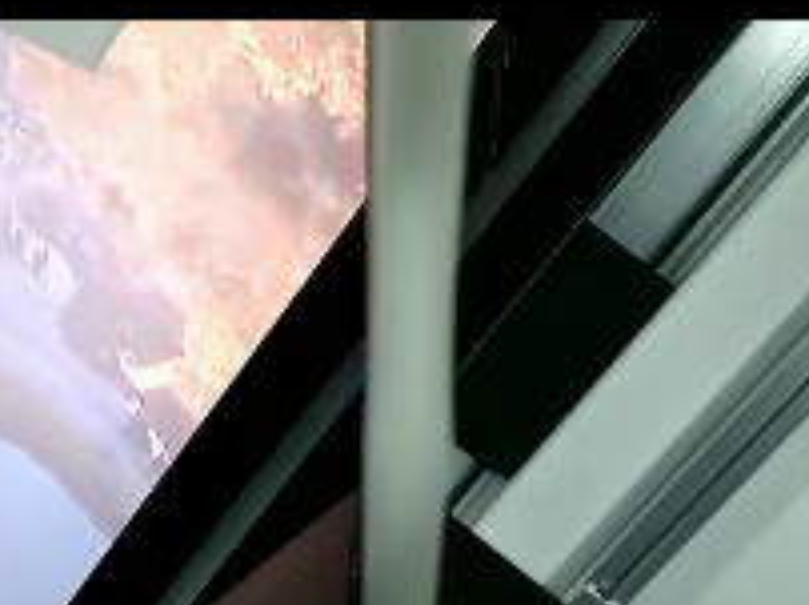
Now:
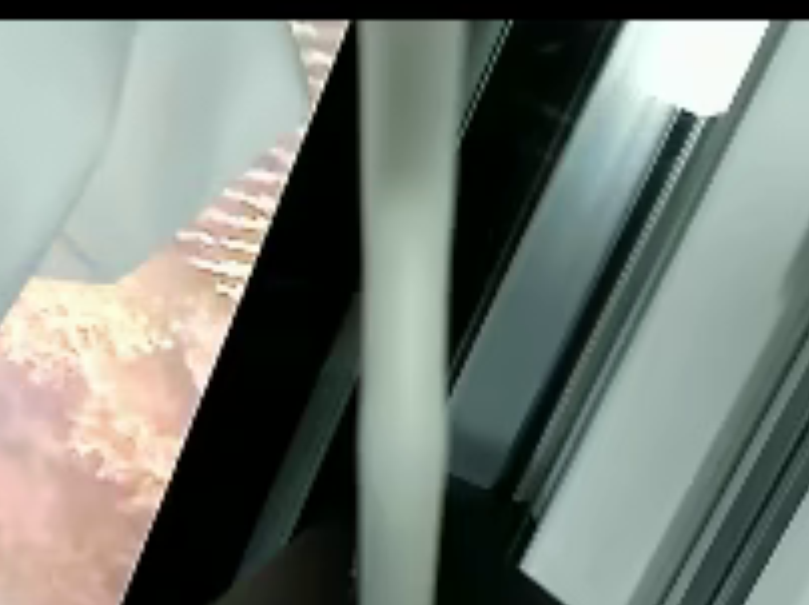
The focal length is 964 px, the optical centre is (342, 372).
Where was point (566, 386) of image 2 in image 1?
[704, 211]
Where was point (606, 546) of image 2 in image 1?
[708, 345]
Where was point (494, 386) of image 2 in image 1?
[640, 197]
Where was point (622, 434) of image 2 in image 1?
[746, 249]
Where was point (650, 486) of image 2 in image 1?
[760, 300]
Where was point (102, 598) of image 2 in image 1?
[270, 289]
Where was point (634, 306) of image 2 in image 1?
[784, 144]
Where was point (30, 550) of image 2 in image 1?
[223, 232]
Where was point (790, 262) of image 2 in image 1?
out of view
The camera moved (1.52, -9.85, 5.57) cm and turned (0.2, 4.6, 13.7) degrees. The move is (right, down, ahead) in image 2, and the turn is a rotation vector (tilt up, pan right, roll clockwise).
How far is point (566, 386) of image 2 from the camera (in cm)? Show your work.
In image 1: (704, 211)
Lens distortion: small
Without the rotation = (704, 211) rotated by (-0.2, -4.6, -13.7) degrees = (572, 148)
Parallax in y = 148 - 386 = -238 px
Pixels from centre = 148 - 372 = -224 px
Depth = (focal length * move down - pixels from centre * move ahead) / parallax = (964 * (-9.85) - (-224) * 5.57) / (-238) = (-9495.4 - (-1247.68)) / (-238) = -8247.72 / (-238) = 34.7 cm
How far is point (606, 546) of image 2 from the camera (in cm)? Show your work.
In image 1: (708, 345)
Lens distortion: small
Without the rotation = (708, 345) rotated by (-0.2, -4.6, -13.7) degrees = (607, 274)
Parallax in y = 274 - 546 = -272 px
Pixels from centre = 274 - 372 = -98 px
Depth = (focal length * move down - pixels from centre * move ahead) / parallax = (964 * (-9.85) - (-98) * 5.57) / (-272) = (-9495.4 - (-545.86)) / (-272) = -8949.54 / (-272) = 32.9 cm
